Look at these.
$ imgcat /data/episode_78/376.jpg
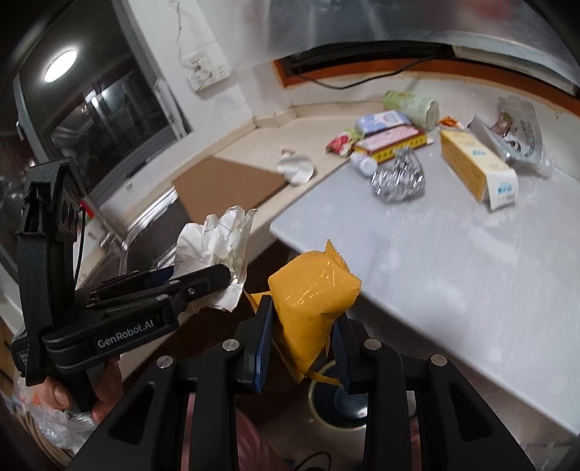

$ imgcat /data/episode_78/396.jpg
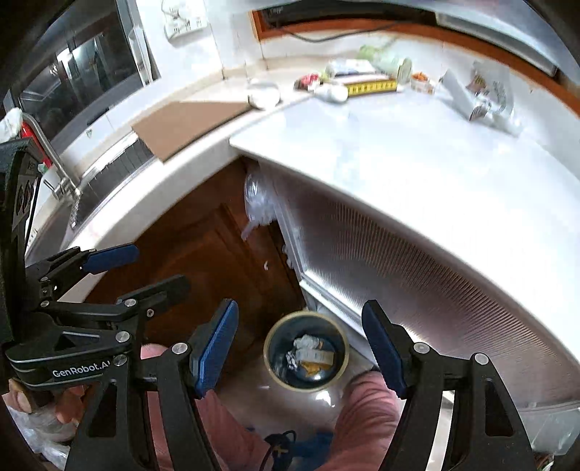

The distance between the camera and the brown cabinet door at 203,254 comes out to 35 cm.
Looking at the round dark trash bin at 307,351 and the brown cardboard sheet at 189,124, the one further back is the round dark trash bin.
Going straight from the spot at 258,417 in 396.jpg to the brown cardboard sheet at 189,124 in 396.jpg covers 92 cm.
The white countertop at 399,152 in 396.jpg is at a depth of 18 cm.
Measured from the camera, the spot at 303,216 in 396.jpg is 33 cm away.
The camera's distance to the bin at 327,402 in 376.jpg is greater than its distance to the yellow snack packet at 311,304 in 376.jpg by 57 cm.
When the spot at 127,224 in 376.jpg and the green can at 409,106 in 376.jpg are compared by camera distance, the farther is the spot at 127,224 in 376.jpg.
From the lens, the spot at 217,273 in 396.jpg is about 41 cm away.
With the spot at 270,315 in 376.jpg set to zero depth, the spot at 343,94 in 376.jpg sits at 37 cm.
